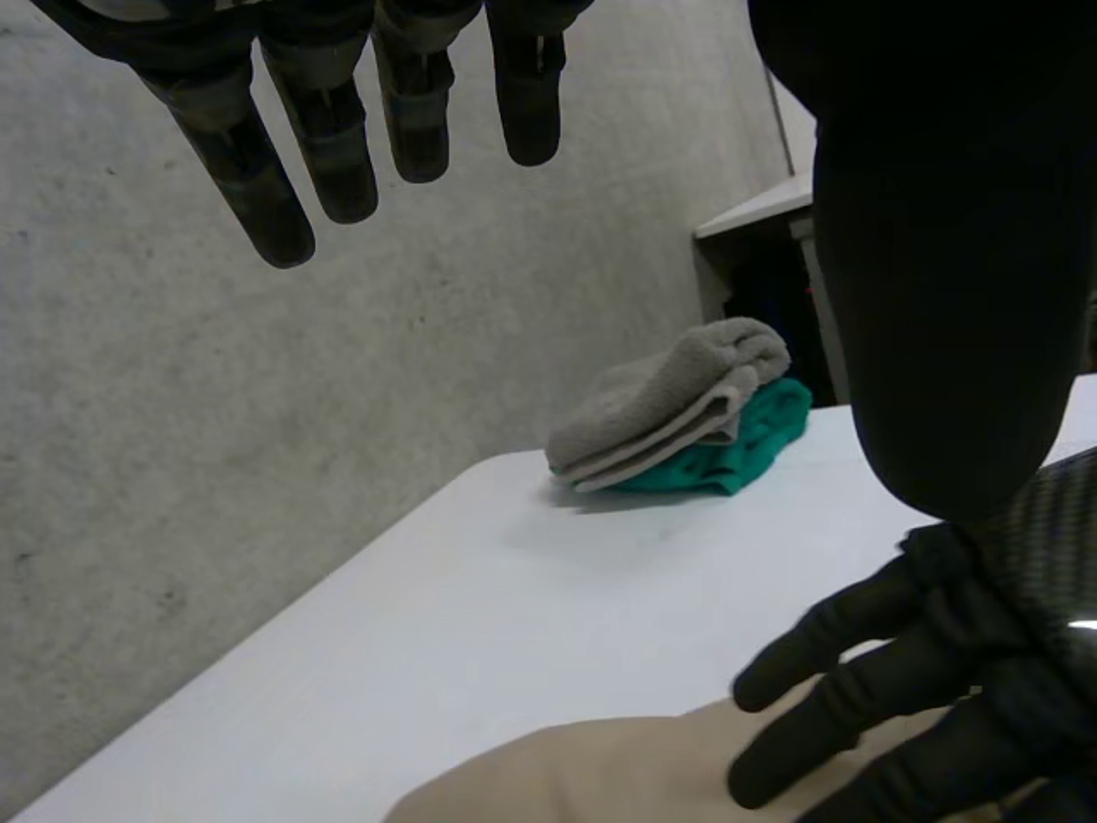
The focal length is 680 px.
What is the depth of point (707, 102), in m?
1.879
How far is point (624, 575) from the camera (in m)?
0.507
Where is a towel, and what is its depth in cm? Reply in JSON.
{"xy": [648, 407], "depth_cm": 57.7}
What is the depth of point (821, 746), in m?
0.225
